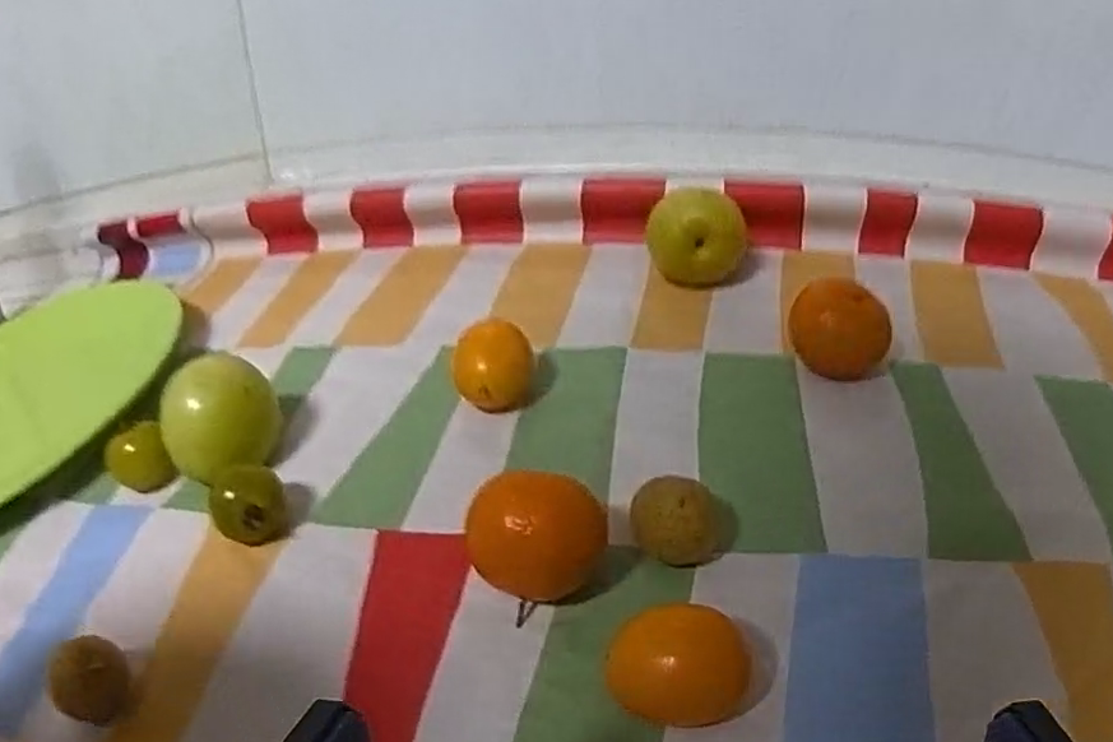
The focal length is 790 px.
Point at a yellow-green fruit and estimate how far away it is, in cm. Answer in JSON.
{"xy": [676, 516], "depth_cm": 22.8}
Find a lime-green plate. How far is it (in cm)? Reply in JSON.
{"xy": [10, 408], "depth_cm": 30.9}
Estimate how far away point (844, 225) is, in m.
0.401
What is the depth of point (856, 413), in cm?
30.0
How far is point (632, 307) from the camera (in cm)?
36.3
